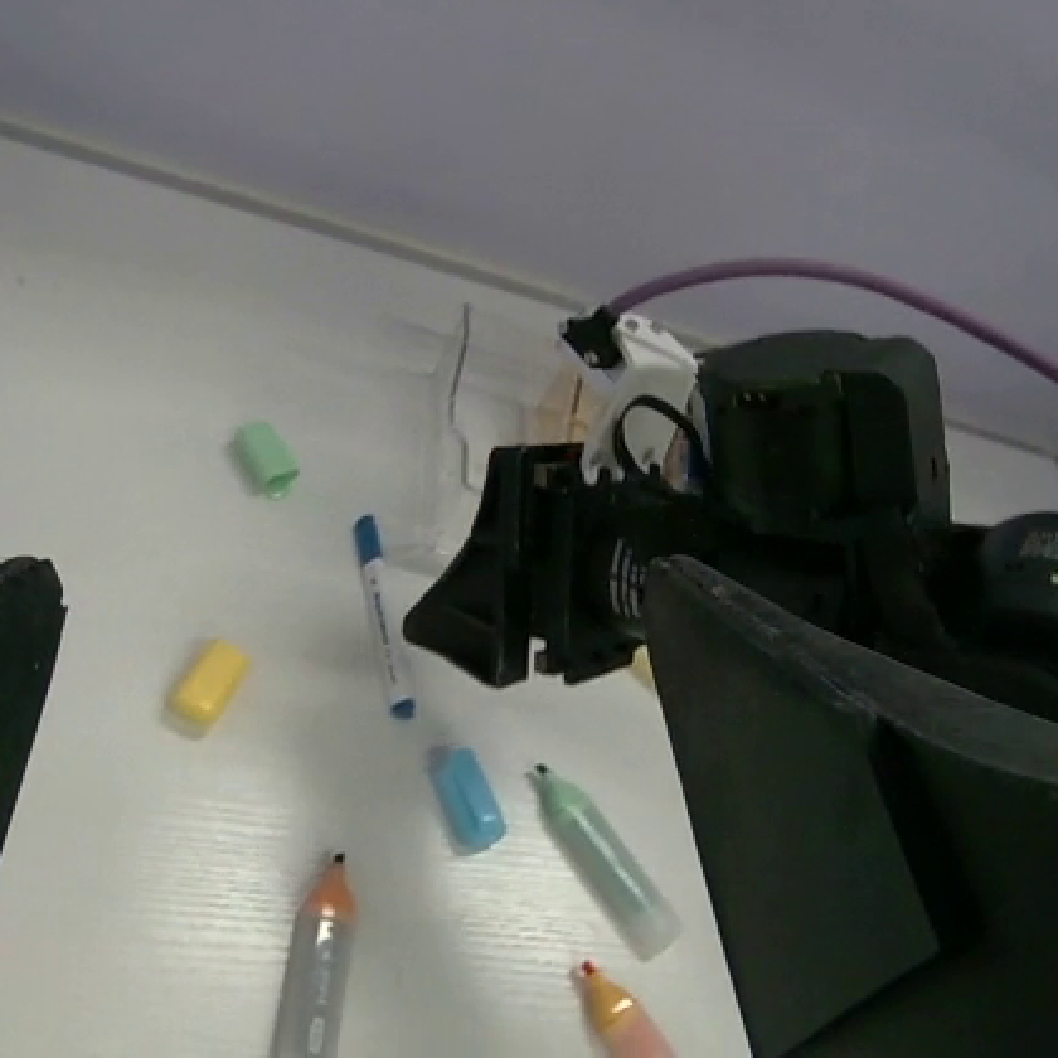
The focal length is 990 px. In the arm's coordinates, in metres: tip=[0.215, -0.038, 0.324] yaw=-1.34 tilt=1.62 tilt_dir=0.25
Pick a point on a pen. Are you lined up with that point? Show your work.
Pen: at (394, 673)
Where the gripper would land if lowered straight down: (87, 1037)
Error right in the image ≈ 0.124 m
Error up in the image ≈ 0.177 m
Image right, in the arm's axes = (cos(yaw), sin(yaw)) = (cos(-1.34), sin(-1.34)) = (0.229, -0.973)
Image up, in the arm's axes = (-sin(yaw), cos(yaw)) = (0.973, 0.229)
Move = error right × image right + error up × image up = 0.124 × (0.229, -0.973) + 0.177 × (0.973, 0.229) = (0.201, -0.080) m
New position = tip + move = (0.215, -0.038) + (0.201, -0.080) = (0.416, -0.118) m
Distance to move = √(0.201² + (-0.080)²) = 0.216 m
Lined up (within 0.02 m)? 0.216 ≥ 0.02, so no
